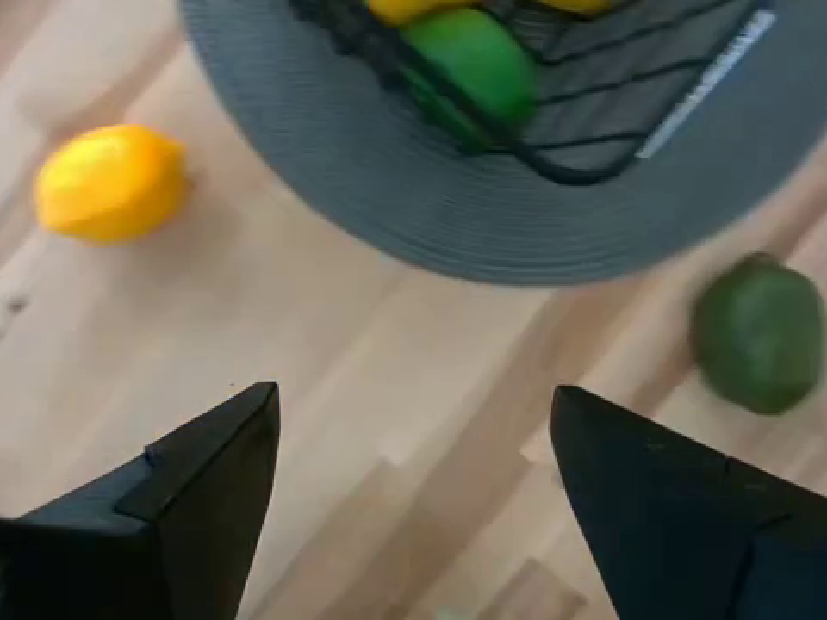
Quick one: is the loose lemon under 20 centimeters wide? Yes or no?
Yes
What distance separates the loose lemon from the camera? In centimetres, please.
Approximately 23.7 centimeters.
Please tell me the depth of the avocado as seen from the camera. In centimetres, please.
Estimated at 25.8 centimeters.
